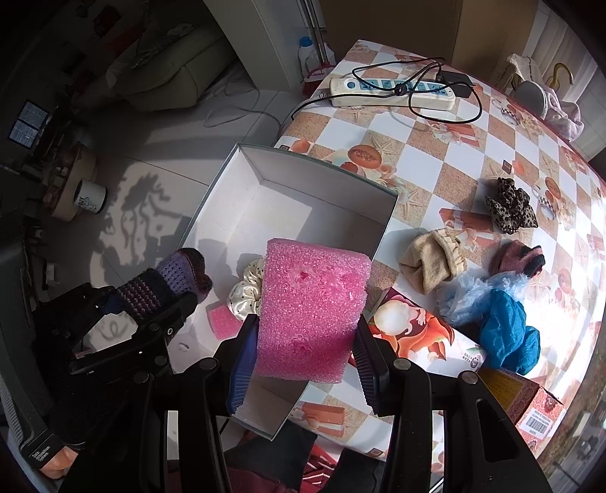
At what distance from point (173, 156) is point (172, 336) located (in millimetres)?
1436

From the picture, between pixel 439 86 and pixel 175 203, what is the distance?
4.090ft

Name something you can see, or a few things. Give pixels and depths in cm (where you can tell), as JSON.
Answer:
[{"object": "black cable", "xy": [463, 118]}, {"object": "box", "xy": [322, 180], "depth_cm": 26.4}, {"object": "dark cuff", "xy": [519, 258]}, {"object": "pink foam block", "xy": [312, 307], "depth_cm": 10.5}, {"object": "checkered table", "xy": [466, 151], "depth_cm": 28.5}, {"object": "crumpled blue cover", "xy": [509, 334]}]

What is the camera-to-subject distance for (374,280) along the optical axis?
29.3 cm

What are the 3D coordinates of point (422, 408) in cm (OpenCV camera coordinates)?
(3.4, 4.3, 5.1)

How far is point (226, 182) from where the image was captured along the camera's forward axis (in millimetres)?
273

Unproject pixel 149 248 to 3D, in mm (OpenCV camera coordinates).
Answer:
(-874, -61, 1102)

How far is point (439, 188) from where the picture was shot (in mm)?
290

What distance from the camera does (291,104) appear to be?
1029mm

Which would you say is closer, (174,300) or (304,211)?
(174,300)

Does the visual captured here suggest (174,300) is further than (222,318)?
No

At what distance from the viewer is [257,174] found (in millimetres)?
327

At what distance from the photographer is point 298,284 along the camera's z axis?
0.344ft

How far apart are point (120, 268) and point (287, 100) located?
1421mm

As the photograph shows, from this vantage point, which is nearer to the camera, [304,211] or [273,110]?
[304,211]

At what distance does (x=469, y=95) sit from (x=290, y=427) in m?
0.770

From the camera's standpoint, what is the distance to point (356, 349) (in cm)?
10.2

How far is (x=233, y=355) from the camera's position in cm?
8.1
